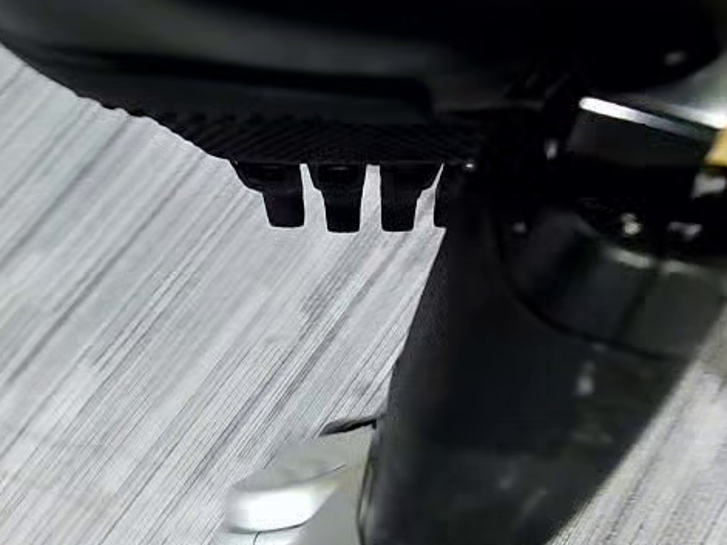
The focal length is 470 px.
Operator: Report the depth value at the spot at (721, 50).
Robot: Maybe 44 millimetres.
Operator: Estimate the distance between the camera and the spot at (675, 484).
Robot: Around 541 millimetres.
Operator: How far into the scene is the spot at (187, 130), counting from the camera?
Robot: It's roughly 80 millimetres from the lens.
